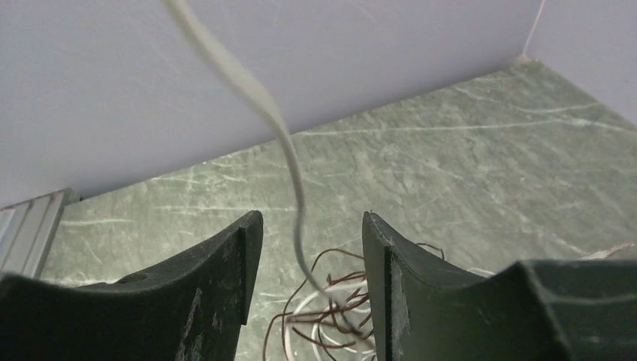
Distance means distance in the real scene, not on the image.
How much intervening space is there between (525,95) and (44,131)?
609mm

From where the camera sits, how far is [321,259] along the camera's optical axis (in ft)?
1.075

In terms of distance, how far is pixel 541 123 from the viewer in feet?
1.295

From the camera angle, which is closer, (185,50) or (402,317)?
(402,317)

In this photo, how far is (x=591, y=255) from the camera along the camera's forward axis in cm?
28.6

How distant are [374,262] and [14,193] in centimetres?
55.0

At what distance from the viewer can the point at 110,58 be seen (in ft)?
1.149

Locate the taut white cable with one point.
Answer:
[289, 150]

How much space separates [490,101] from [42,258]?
23.55 inches

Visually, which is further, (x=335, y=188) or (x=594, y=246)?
(x=335, y=188)

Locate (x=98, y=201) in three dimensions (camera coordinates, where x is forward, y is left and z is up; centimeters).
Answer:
(43.6, 30.4, -3.1)

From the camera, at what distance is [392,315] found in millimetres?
81

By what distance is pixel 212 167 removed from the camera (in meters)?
0.442

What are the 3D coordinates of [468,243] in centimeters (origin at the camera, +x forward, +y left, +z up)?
(31.2, -13.9, -6.2)

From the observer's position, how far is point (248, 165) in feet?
1.421

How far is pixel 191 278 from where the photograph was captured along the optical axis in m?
0.073

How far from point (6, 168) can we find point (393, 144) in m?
0.493
